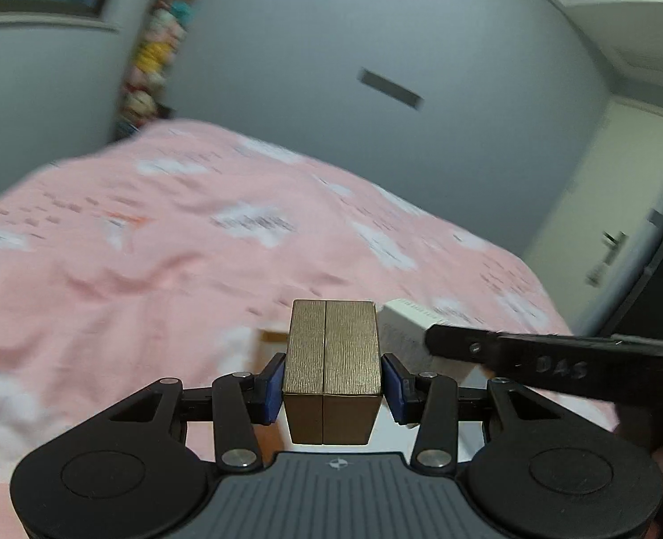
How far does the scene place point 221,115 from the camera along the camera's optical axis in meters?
1.894

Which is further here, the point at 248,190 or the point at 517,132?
the point at 517,132

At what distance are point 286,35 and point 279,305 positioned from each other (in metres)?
1.928

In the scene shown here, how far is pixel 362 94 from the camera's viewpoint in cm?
189.7

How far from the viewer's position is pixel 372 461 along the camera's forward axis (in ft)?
0.195

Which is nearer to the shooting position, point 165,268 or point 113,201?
point 165,268

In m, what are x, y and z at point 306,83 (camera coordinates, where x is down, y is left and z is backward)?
(-1.159, 0.162, -1.843)

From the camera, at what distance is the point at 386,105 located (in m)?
1.937

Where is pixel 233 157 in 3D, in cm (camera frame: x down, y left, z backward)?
(-31.5, 27.6, -87.1)

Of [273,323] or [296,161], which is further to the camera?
[296,161]

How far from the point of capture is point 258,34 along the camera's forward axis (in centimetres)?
164.3

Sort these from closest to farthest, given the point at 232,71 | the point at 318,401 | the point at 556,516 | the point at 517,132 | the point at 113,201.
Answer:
the point at 556,516 < the point at 318,401 < the point at 113,201 < the point at 232,71 < the point at 517,132

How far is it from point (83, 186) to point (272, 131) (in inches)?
64.89

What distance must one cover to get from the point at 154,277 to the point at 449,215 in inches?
88.35

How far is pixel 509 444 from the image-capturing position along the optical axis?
0.189 feet

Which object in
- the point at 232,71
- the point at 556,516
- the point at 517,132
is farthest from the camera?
the point at 517,132

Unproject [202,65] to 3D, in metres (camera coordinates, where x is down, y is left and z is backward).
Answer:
(-1.293, 0.817, -1.704)

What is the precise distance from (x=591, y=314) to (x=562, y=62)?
1.893 meters

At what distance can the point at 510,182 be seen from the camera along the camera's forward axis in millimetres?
2202

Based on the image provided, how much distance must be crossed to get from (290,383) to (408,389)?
1.74 inches

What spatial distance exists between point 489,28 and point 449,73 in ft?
1.669

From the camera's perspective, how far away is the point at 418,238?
1101 mm

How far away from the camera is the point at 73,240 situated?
36.5cm
